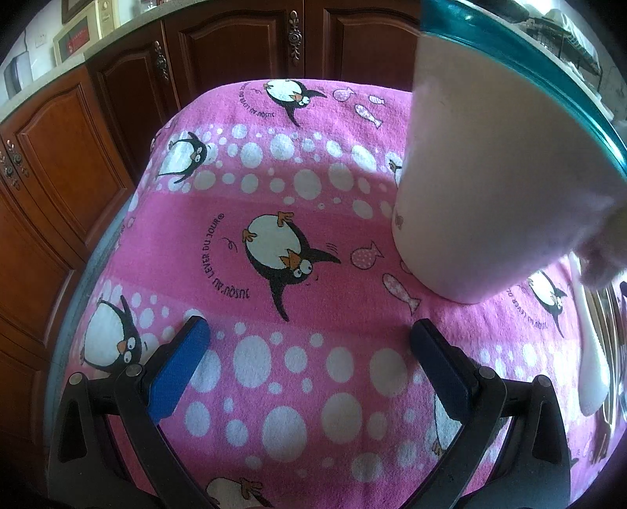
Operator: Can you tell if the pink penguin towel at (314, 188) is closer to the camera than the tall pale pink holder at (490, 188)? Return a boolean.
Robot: false
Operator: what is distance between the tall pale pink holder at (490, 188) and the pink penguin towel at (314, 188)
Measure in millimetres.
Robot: 109 mm
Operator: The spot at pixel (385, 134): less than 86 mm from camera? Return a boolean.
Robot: false
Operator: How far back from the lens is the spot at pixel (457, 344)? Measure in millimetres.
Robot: 99 mm
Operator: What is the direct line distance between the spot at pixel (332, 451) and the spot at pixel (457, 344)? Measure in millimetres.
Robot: 77 mm
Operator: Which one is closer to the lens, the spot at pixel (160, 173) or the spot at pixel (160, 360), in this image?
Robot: the spot at pixel (160, 360)
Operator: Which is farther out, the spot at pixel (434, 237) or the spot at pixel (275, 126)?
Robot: the spot at pixel (275, 126)
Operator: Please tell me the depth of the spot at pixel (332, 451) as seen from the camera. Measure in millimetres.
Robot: 73 mm
